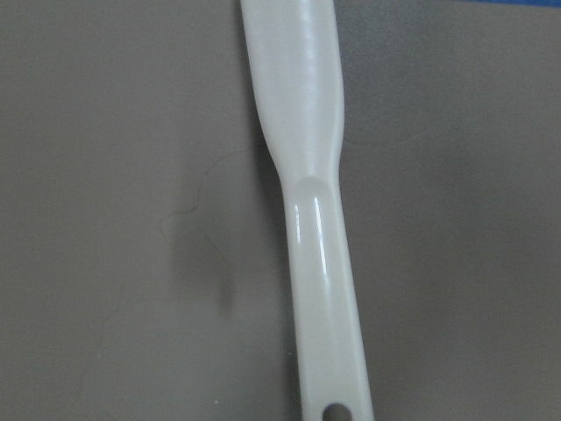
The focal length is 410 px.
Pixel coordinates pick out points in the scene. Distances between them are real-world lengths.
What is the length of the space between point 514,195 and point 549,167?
0.023m

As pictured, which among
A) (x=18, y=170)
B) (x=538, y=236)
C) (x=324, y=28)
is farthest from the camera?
(x=18, y=170)

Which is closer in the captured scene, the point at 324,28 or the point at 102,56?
the point at 324,28

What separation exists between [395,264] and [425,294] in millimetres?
22

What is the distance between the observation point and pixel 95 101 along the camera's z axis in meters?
0.231

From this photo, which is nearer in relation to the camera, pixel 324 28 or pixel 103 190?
pixel 324 28

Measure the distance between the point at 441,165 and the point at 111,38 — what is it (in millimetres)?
197

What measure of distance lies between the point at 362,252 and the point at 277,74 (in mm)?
104

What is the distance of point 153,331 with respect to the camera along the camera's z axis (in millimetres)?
228

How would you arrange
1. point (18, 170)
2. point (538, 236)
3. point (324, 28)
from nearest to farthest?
point (324, 28)
point (538, 236)
point (18, 170)

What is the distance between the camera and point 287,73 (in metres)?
0.171

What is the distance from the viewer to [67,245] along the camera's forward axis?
232 millimetres

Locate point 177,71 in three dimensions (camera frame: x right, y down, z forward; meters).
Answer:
(-0.058, -0.077, 0.228)

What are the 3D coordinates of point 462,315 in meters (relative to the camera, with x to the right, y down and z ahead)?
(0.096, 0.056, 0.214)

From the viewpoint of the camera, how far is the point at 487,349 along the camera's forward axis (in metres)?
0.213

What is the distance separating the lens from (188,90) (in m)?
0.227

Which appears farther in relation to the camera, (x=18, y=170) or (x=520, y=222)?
(x=18, y=170)

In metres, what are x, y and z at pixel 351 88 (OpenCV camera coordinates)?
(0.038, -0.066, 0.220)

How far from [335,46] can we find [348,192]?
77 millimetres

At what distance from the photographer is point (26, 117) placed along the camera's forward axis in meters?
0.234

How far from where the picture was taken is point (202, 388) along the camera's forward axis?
0.225 m

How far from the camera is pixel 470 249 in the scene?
214 mm

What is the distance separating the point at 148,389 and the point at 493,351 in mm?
189
